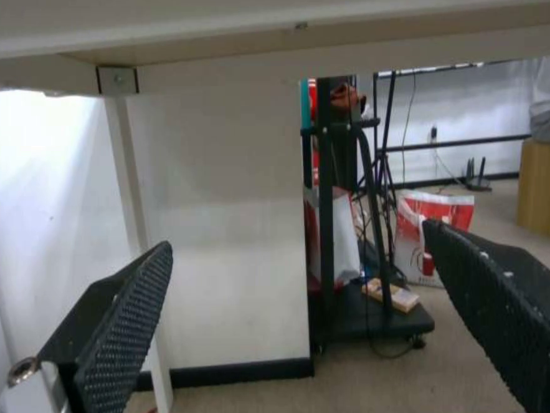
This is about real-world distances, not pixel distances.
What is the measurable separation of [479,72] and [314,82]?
251.5 cm

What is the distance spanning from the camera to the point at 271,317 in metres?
0.90

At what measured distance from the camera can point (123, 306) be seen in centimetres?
8.1

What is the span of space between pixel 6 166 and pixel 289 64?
79.2cm

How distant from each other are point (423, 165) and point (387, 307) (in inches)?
84.47

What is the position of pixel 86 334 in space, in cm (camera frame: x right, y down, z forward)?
(-4.6, 2.3, 7.2)

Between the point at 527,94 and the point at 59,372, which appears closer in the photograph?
the point at 59,372

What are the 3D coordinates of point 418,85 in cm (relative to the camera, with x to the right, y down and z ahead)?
(128.4, -81.1, 274.0)

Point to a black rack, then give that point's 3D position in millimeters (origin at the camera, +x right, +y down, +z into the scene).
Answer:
[346,236], at (255, 83, 1094)

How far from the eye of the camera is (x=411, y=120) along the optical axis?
2.80 m

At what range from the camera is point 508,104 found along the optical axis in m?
2.77

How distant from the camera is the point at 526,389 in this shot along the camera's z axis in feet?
0.23

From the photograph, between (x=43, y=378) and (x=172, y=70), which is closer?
(x=43, y=378)

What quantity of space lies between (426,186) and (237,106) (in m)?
2.62

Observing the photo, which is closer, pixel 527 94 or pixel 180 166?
pixel 180 166

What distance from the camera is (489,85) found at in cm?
273.4

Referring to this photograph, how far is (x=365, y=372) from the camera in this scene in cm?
92.0

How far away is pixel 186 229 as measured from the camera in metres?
0.84
